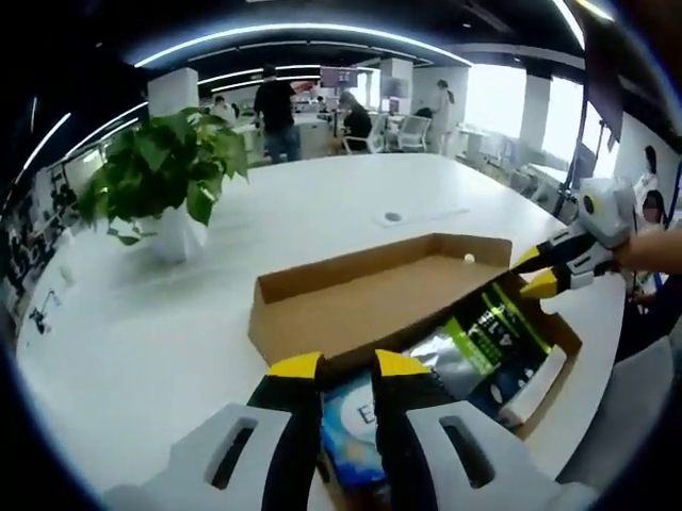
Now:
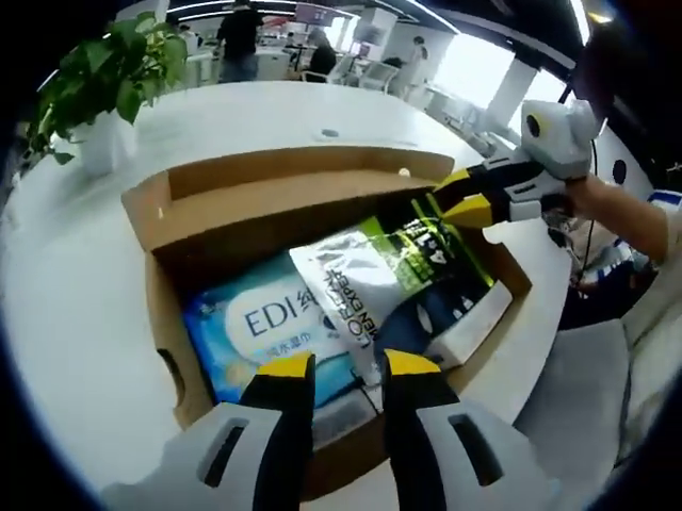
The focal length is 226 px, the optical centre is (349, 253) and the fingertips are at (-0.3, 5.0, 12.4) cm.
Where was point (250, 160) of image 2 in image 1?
[336, 265]
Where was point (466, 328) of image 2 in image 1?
[528, 393]
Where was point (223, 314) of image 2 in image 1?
[338, 409]
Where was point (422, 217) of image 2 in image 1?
[491, 308]
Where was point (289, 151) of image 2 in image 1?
[367, 253]
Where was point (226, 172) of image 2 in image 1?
[315, 278]
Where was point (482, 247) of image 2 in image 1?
[540, 320]
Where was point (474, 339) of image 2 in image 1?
[535, 400]
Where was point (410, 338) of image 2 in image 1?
[484, 408]
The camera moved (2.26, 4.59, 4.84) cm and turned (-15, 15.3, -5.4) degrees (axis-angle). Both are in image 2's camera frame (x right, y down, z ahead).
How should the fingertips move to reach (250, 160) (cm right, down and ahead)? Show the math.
In image 1: (336, 265)
Lens distortion: too large to triangulate
Depth ≈ 24.1 cm
Right of the camera ≈ -12.0 cm
Down from the camera ≈ -11.5 cm
From the fingertips = (right, down, depth) − fingertips = (-12.0, -11.5, 24.1) − (-0.3, 5.0, 12.4) = (-11.7, -16.5, 11.7) cm
Is that point where the fingertips would close? no
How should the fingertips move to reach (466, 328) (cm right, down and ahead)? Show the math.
In image 1: (528, 393)
Lens distortion: too large to triangulate
Depth ≈ 15.5 cm
Right of the camera ≈ 9.3 cm
Down from the camera ≈ 5.9 cm
From the fingertips = (right, down, depth) − fingertips = (9.3, 5.9, 15.5) − (-0.3, 5.0, 12.4) = (9.6, 0.9, 3.1) cm
Is that point where the fingertips would close? no
